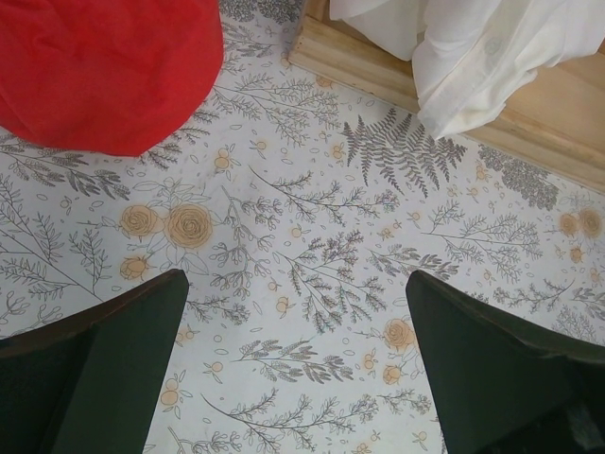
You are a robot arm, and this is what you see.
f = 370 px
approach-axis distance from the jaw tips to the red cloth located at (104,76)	19.3 centimetres
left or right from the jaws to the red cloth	left
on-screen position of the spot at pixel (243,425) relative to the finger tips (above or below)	below
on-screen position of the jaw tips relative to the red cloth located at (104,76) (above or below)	below
